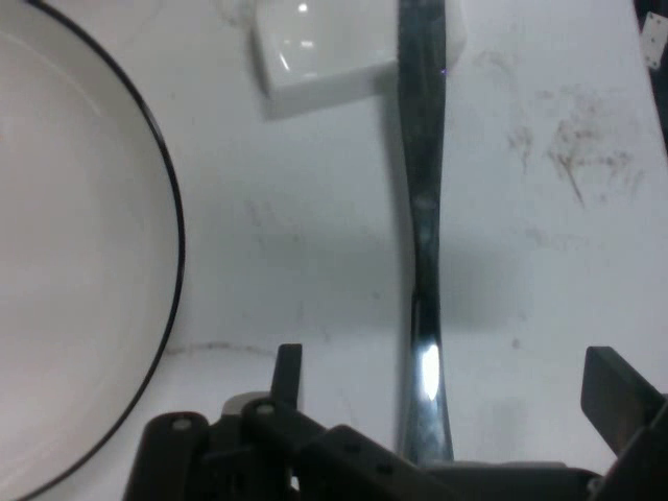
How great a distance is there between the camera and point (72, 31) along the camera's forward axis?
20.5 cm

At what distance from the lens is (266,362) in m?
0.23

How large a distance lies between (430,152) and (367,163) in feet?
0.08

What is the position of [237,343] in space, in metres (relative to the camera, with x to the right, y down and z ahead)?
(-0.036, 0.035, 0.232)

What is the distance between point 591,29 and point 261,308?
16.1cm

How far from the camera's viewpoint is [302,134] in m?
0.23

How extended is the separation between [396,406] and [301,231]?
0.242 ft

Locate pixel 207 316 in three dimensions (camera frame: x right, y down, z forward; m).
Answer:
(-0.047, 0.025, 0.232)

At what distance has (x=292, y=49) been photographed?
218 millimetres

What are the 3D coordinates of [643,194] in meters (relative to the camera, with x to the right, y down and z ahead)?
(0.115, -0.021, 0.237)

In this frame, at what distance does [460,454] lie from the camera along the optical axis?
234mm

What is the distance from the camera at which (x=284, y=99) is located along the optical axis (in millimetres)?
230

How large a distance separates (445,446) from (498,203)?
92 mm

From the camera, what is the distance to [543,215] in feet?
0.77

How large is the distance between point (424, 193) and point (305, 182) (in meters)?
0.04

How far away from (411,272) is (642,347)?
0.09 m

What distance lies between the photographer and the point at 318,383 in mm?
233

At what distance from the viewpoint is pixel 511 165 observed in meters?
0.24
